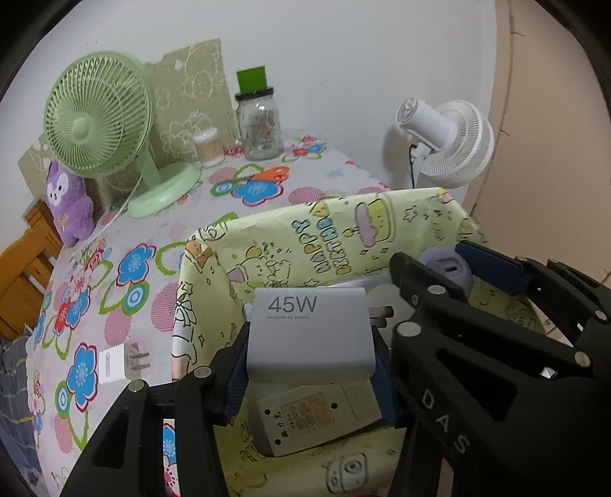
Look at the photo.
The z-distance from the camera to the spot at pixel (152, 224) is 0.329 m.
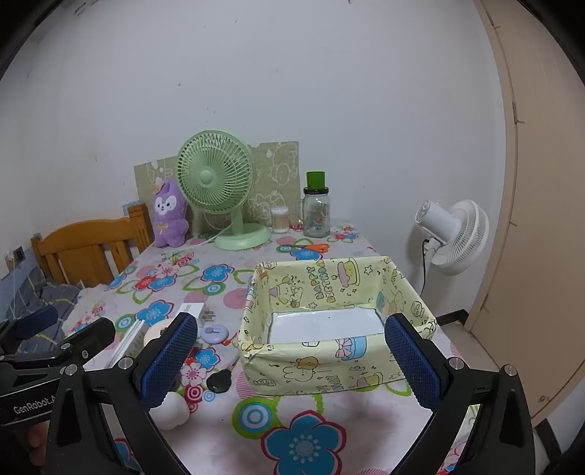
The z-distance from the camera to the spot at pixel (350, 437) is 0.166 m.
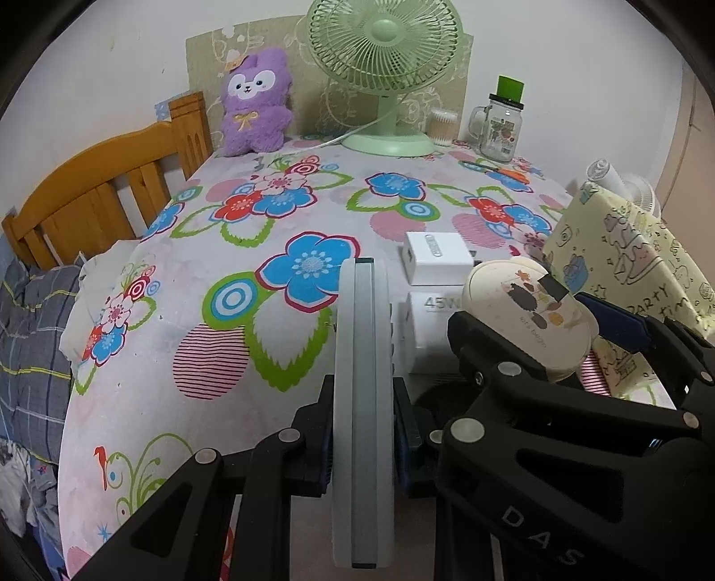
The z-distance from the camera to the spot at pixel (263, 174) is 0.337 m.
